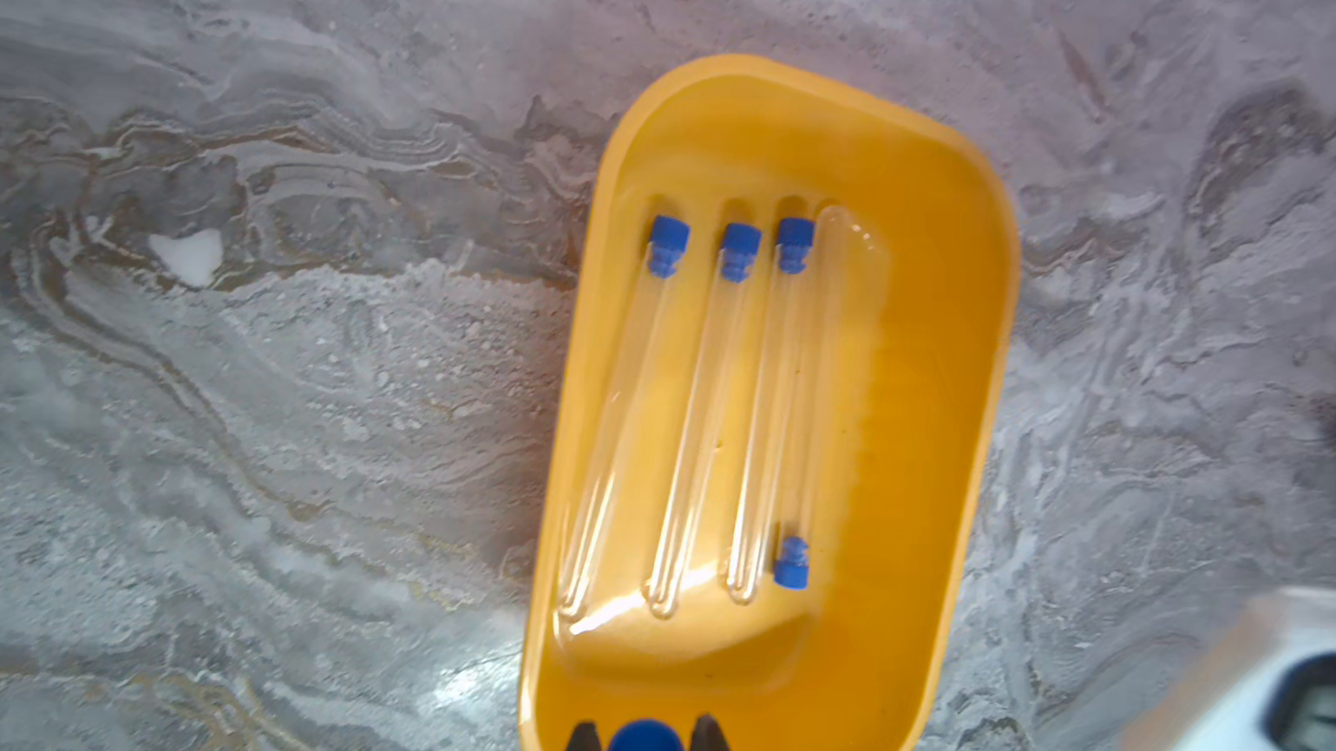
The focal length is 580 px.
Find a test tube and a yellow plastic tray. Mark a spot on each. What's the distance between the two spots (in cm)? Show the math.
Test tube: at (668, 236), depth ≈ 22.9 cm
Yellow plastic tray: at (749, 141), depth ≈ 22.4 cm
Offset across the image ≈ 4.5 cm
Depth offset = 22.9 − 22.4 = 0.5 cm
Total distance = √(offset across the image² + depth offset²) = √(4.5² + 0.5²) = 4.5 cm
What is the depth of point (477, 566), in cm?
24.0
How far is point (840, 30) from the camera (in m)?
0.257
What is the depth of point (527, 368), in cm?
23.6
